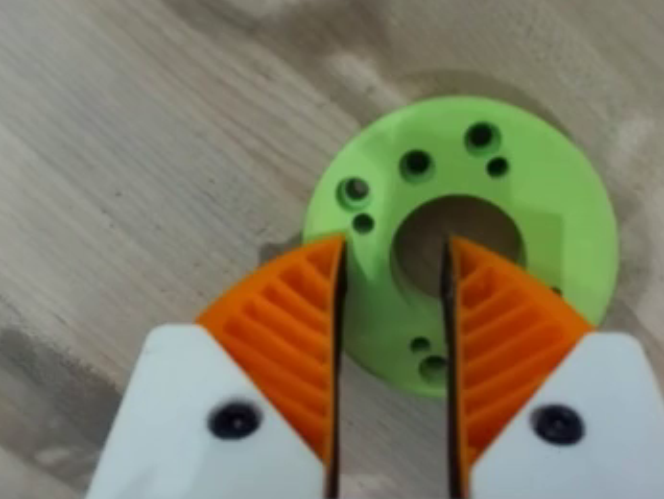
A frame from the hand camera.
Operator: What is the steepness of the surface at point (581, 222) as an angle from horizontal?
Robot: around 2°
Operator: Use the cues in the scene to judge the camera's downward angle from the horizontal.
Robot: around 72°
